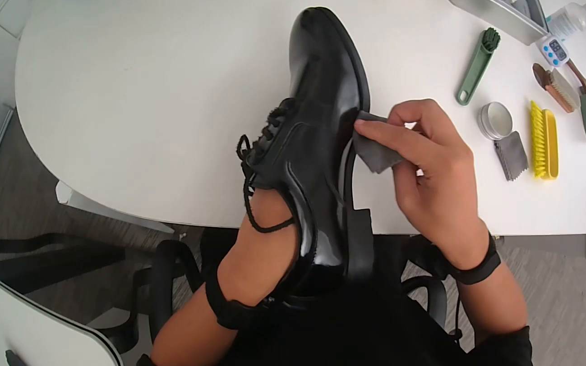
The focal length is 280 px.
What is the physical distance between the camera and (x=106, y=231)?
999mm

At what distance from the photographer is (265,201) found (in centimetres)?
23.5

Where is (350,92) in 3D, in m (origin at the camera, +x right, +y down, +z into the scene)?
(0.048, -0.080, 0.229)

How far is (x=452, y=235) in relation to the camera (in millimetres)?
202

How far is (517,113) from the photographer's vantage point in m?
0.346

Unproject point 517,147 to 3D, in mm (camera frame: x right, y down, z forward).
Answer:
(350, -67, 328)

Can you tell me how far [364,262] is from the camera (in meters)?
0.253

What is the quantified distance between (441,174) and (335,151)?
89 millimetres

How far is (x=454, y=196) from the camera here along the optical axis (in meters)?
0.184

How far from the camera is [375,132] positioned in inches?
8.44

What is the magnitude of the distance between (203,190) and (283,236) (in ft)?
0.454

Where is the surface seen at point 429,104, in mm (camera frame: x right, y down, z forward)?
(107, -65, 195)

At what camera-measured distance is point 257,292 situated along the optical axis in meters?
0.224

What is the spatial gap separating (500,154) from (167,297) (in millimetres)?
582

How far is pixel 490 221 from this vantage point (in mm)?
330

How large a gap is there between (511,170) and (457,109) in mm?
131

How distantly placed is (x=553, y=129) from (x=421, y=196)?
393mm

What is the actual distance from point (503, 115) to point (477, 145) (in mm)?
67
